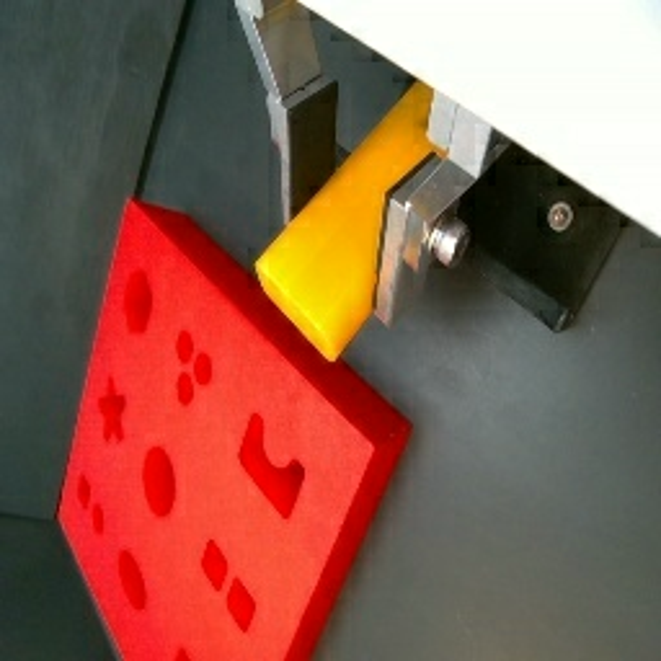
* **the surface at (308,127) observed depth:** 14.7 centimetres
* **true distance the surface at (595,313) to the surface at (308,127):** 14.0 centimetres
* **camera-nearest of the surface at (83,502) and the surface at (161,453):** the surface at (161,453)
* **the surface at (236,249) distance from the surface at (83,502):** 20.7 centimetres
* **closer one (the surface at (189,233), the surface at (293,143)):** the surface at (293,143)
